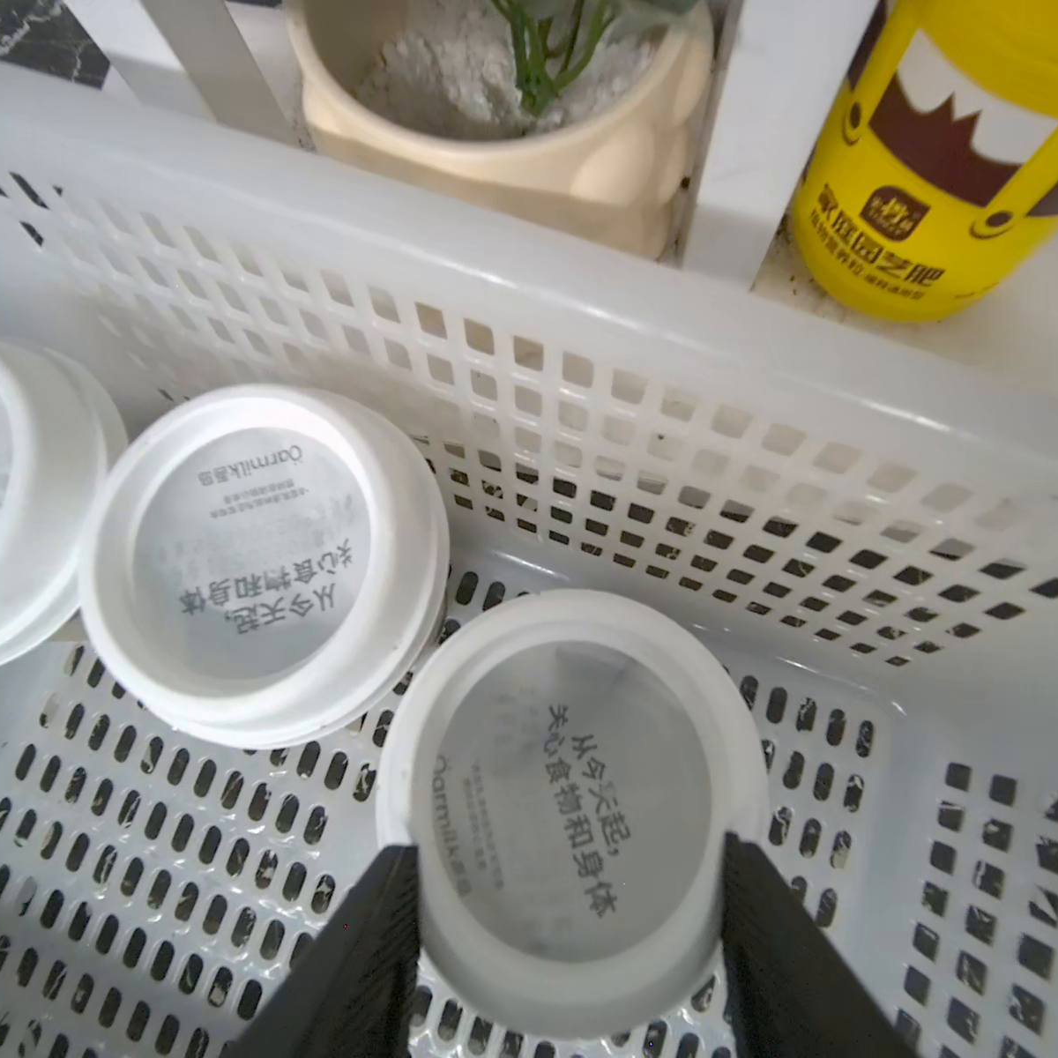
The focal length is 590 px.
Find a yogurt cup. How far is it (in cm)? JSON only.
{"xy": [264, 556], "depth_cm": 12.6}
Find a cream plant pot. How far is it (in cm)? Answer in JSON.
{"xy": [588, 178], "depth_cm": 12.8}
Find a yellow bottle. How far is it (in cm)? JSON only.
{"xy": [999, 104], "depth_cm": 12.3}
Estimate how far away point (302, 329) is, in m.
0.136
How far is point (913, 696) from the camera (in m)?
0.178
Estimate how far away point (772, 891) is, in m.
0.081
